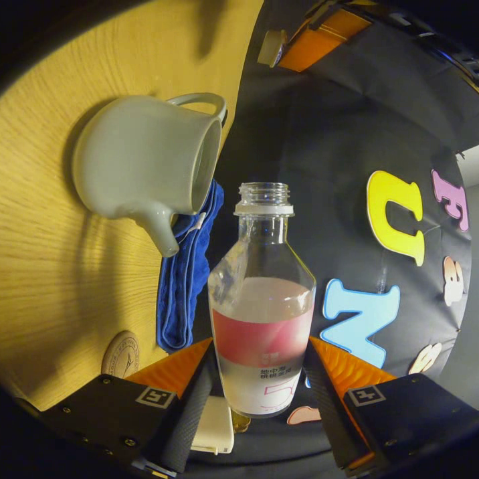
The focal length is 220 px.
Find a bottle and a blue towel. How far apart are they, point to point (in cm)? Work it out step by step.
Bottle: pixel (259, 279), depth ≈ 9.9 cm
Blue towel: pixel (185, 269), depth ≈ 17.3 cm
Gap in the image plane ≈ 6.3 cm
Depth gap = 17.3 − 9.9 = 7.4 cm
Distance = √(gap in the image plane² + depth gap²) = √(6.3² + 7.4²) = 9.7 cm
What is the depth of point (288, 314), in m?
0.094
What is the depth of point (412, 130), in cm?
48.8
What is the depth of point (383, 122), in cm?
48.0
